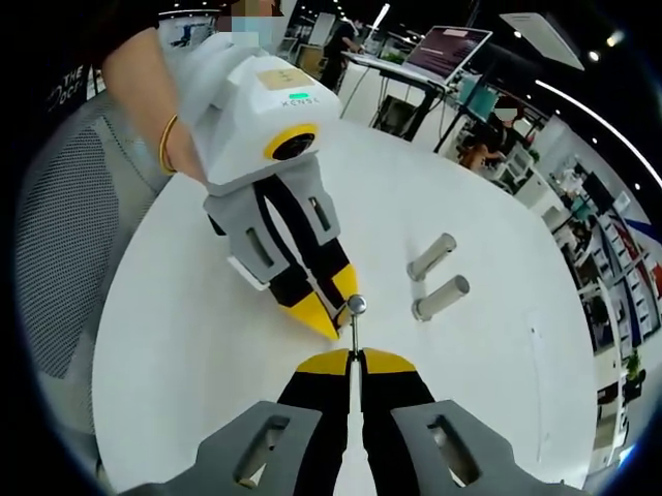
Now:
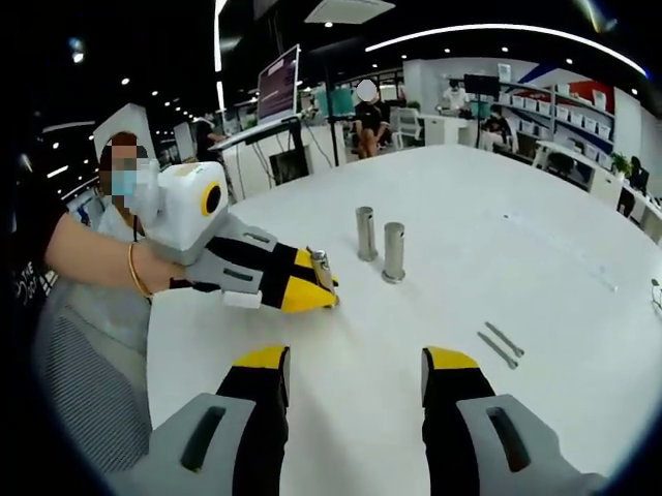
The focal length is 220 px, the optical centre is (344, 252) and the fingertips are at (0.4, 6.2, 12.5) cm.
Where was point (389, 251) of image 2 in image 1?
[439, 295]
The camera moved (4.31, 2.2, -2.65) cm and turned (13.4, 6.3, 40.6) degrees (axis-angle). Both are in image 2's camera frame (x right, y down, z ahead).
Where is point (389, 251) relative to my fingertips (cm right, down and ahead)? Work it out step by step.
In image 1: (439, 295)
Lens distortion: too large to triangulate
Depth by eye ≈ 21.3 cm
Right of the camera = (x − centre x) × depth ÷ focal length = (389 − 344) × 21.3 ÷ 220 = 4.4 cm
Down from the camera = (y − centre y) × depth ÷ focal length = (251 − 252) × 21.3 ÷ 220 = -0.1 cm
From the fingertips = (right, down, depth) − fingertips = (4.4, -0.1, 21.3) − (0.4, 6.2, 12.5) = (4.0, -6.3, 8.8) cm
If I closed now, would that point be between the fingertips? no
